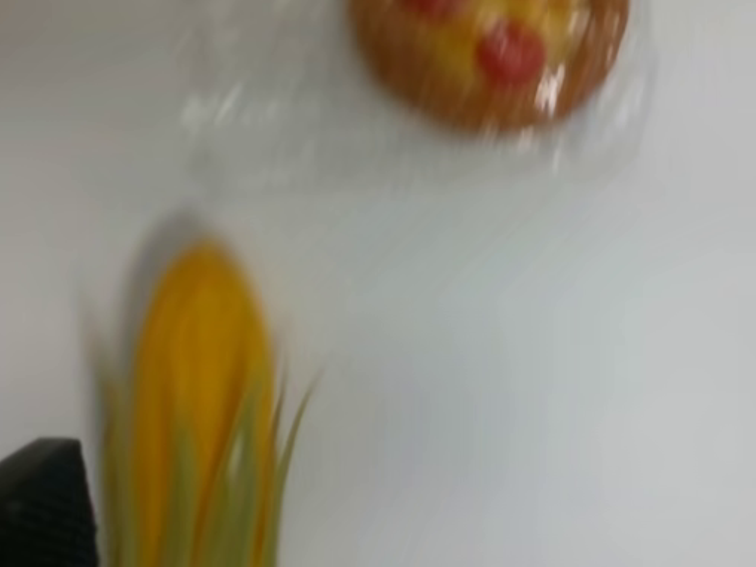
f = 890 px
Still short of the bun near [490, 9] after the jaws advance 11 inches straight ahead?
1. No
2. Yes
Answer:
1
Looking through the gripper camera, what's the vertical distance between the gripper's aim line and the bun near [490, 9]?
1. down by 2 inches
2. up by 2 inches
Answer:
2
